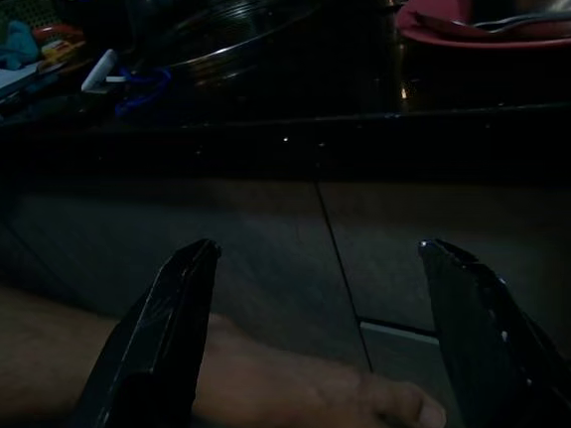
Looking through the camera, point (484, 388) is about 3 inches away.
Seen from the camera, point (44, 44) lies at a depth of 32 inches.
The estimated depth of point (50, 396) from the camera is 10 inches.
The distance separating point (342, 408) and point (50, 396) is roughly 7 inches.
